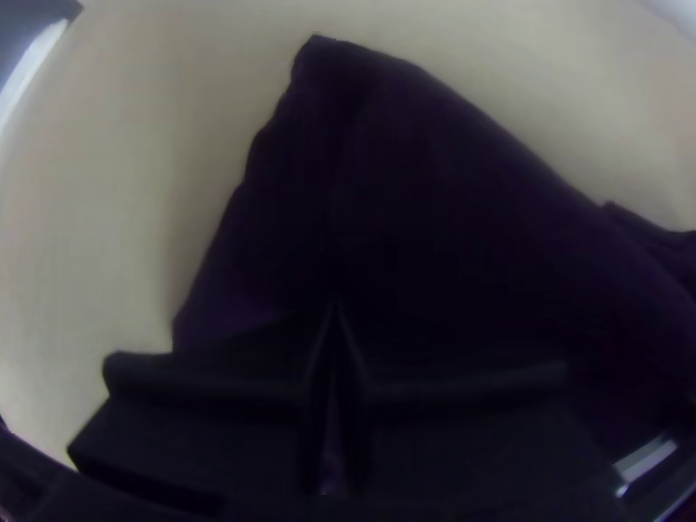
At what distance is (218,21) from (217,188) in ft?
0.506

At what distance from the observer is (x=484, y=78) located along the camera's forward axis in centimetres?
14.4

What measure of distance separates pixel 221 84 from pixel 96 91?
171 mm

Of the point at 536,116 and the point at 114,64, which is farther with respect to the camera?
the point at 114,64

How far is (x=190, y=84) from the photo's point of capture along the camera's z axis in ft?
0.600

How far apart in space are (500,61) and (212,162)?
17.0cm

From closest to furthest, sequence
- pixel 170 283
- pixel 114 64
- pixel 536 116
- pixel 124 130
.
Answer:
1. pixel 536 116
2. pixel 170 283
3. pixel 124 130
4. pixel 114 64

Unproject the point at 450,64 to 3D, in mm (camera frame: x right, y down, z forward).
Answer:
(57, -103, 149)

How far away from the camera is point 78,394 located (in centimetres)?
15.7

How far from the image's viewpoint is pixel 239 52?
0.180 metres

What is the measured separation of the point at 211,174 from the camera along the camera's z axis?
0.536 feet

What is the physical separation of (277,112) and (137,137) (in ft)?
0.373

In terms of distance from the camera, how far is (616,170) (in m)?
0.122

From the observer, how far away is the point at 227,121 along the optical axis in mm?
169

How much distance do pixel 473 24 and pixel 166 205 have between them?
0.693ft

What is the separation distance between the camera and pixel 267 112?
6.46 inches

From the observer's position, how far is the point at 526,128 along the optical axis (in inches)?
5.32

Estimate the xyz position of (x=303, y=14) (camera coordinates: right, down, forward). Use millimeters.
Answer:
(-30, -166, 177)

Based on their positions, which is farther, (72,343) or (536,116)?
(72,343)

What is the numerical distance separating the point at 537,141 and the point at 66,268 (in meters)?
0.307

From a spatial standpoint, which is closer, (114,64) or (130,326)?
(130,326)

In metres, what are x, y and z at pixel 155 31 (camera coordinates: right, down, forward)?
(-0.181, -0.209, 0.215)

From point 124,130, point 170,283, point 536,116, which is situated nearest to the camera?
point 536,116
